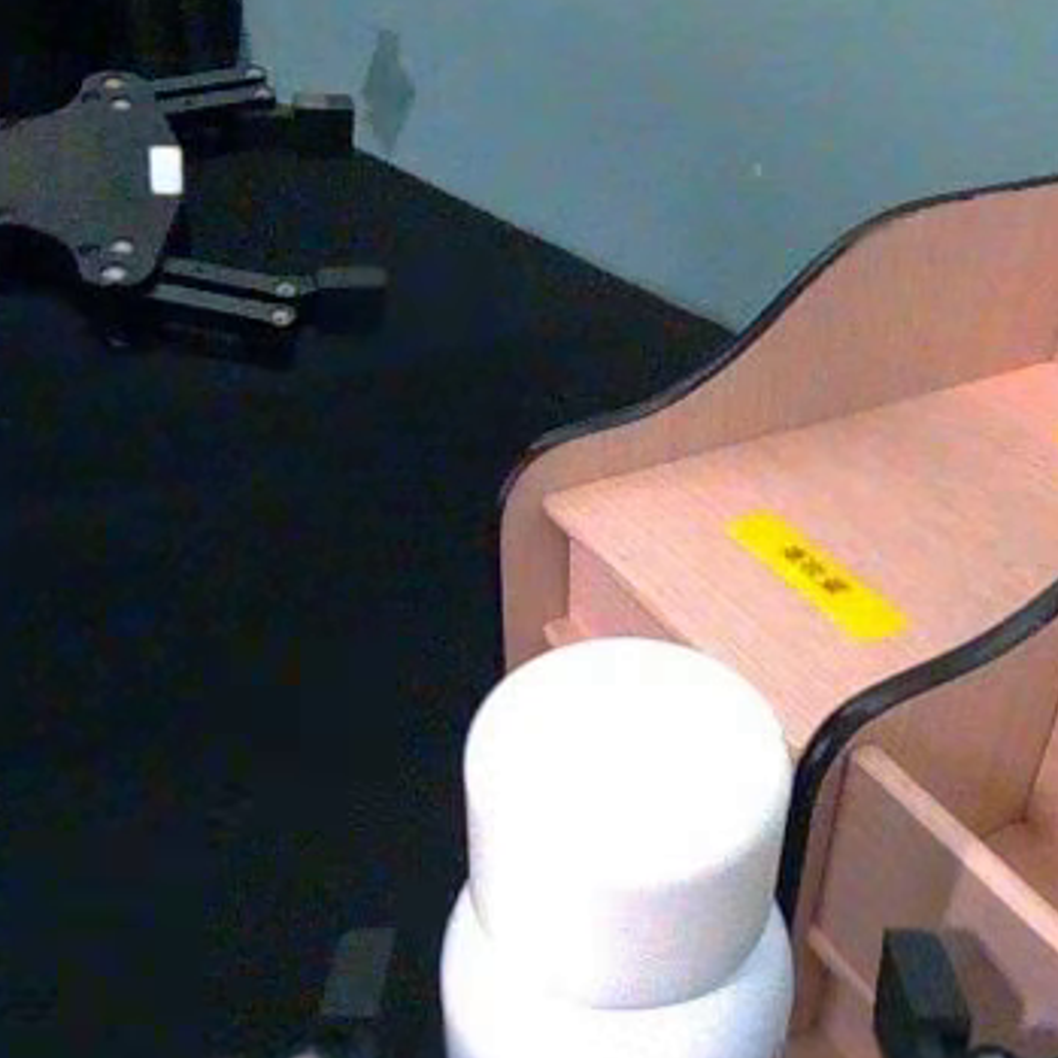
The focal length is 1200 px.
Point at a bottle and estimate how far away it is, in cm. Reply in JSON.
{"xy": [613, 944], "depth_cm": 12.3}
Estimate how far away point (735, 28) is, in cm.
51.1
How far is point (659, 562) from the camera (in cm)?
26.4
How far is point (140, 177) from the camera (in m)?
0.318
